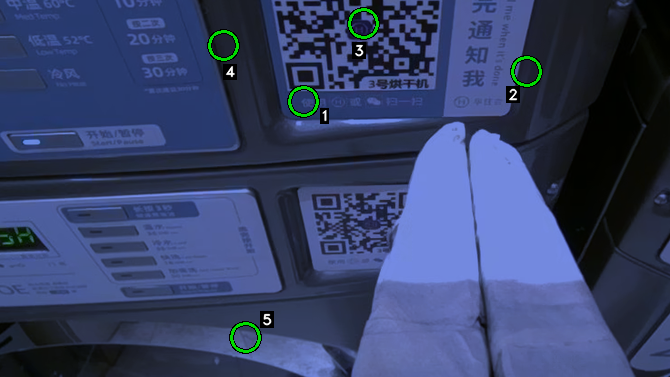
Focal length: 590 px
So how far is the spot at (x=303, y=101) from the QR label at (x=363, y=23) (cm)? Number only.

4.7

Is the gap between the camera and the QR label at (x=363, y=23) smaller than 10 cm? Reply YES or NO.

NO

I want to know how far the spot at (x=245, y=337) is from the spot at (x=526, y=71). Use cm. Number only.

33.2

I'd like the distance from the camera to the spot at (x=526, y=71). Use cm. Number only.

25.5

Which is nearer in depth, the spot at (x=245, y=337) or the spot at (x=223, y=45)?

spot at (x=223, y=45)

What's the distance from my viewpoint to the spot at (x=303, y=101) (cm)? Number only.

26.3

